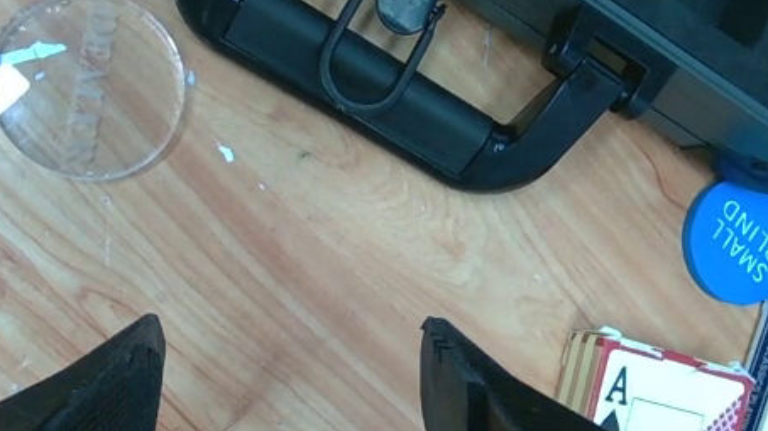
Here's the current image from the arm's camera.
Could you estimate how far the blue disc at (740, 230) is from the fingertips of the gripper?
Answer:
About 8.4 in from the blue disc at (740, 230).
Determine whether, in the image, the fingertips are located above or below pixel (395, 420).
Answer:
The fingertips appear above pixel (395, 420) in the image.
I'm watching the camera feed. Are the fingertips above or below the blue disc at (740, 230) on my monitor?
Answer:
The fingertips appear below the blue disc at (740, 230) in the photo.
